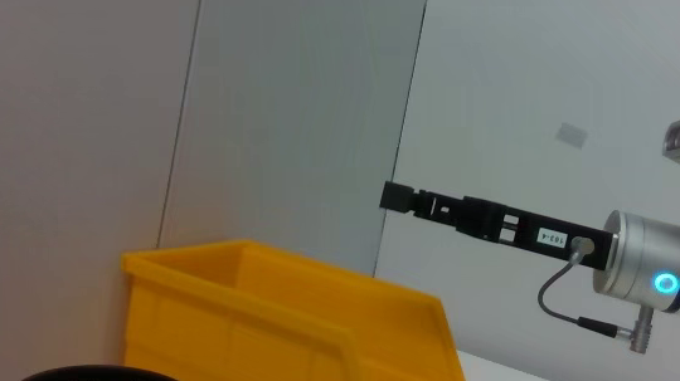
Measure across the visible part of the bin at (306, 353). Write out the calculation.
Real span ≈ 22.9 cm
Edges: (126, 345), (453, 345)
Span in pixels = 453 − 126 = 327 px
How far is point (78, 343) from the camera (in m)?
0.506
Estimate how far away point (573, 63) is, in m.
0.845
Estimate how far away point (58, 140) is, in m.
0.460
